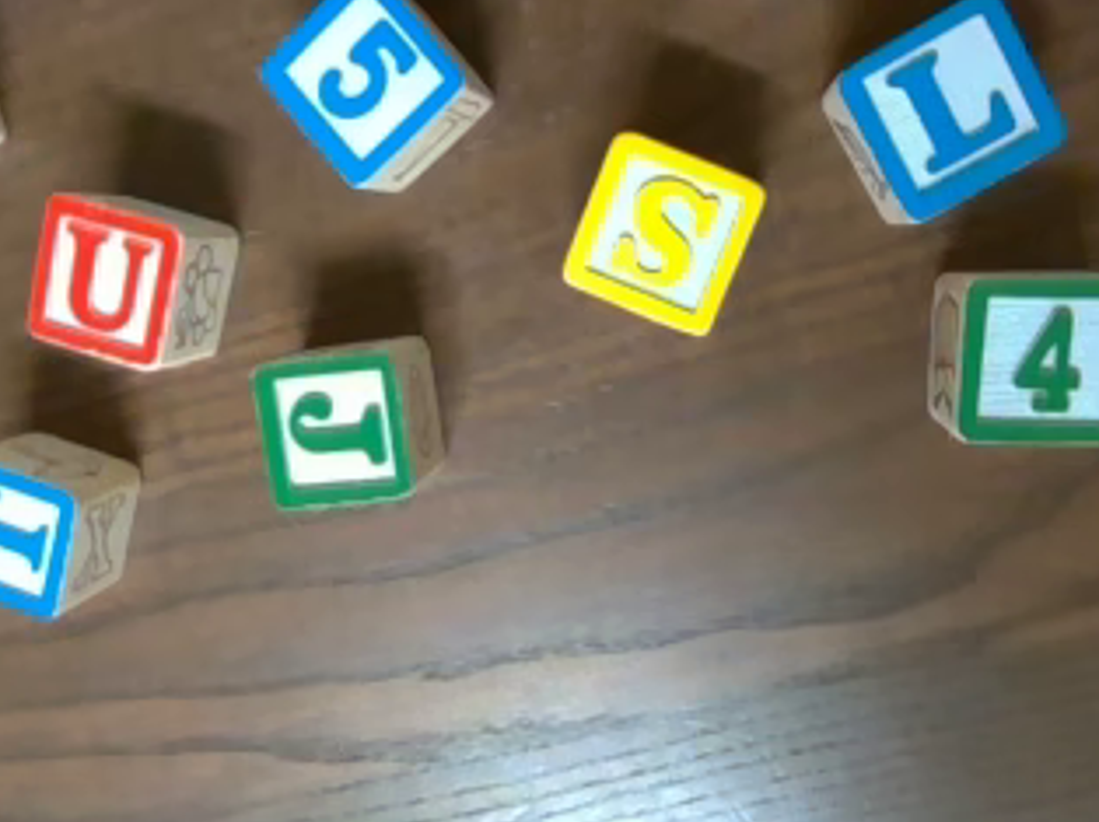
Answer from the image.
Can the hand, opened 2.1 centimeters, get around the red-framed cube at column 134, row 260? -> Nope.
Estimate the true distance between the red-framed cube at column 134, row 260 and the yellow-faced cube at column 673, row 211. Reply in plain English. -> Around 10.7 centimeters, point to point.
Do you know how wide the yellow-faced cube at column 673, row 211 is? Reply in plain English. -> Maybe 2.9 centimeters.
